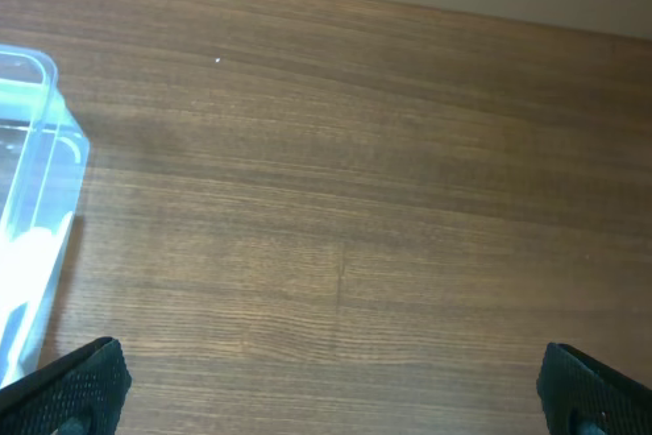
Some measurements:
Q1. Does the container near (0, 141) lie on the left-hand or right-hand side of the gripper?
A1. left

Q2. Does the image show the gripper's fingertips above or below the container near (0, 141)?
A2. below

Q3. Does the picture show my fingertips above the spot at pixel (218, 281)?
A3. no

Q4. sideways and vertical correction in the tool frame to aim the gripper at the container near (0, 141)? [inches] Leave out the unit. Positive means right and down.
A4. [-11.2, 1.2]

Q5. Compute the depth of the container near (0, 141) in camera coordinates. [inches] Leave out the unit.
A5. 14.2

